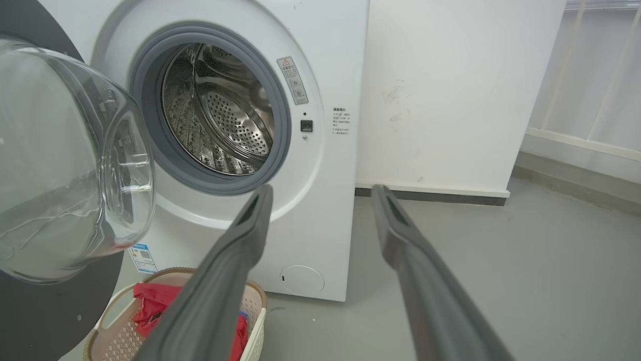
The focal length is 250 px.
[request] What's the depth of the spot at pixel [279, 237] in this frame in cm? Leave out the unit.
[reply] 58.1
[request] Can you tell if the spot at pixel [323, 36] is closer to the camera than the spot at pixel [370, 95]? Reply YES or NO.
[reply] YES
[request] Looking at this photo, what's the depth of the spot at pixel [347, 227] in cm? Leave out the unit.
[reply] 53.9
[request] Estimate the real-world distance between the spot at pixel [370, 95] and the spot at pixel [434, 151]. Give it in cm. Leave out the unit.
[reply] 35.2
[request] Tell me how far into the scene the spot at pixel [434, 151] sits, measured from the camera. Give it in cm. Leave out the unit.
[reply] 103.9
[request] Determine whether the spot at pixel [288, 225] is positioned farther from the camera than the spot at pixel [481, 68]. Reply YES or NO.
[reply] NO
